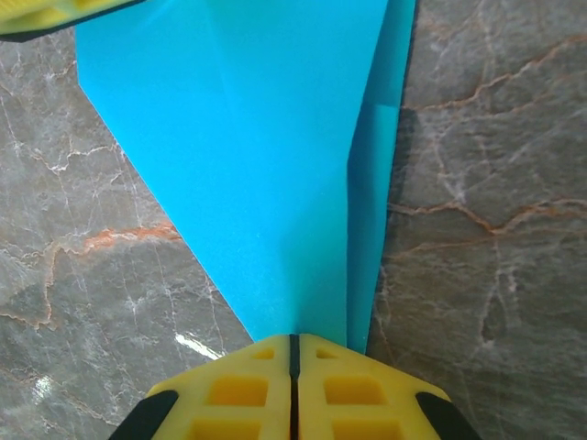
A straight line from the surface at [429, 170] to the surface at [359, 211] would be 17 millimeters long.
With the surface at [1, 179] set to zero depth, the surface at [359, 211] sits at -75 millimeters.
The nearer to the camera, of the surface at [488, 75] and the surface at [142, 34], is the surface at [488, 75].
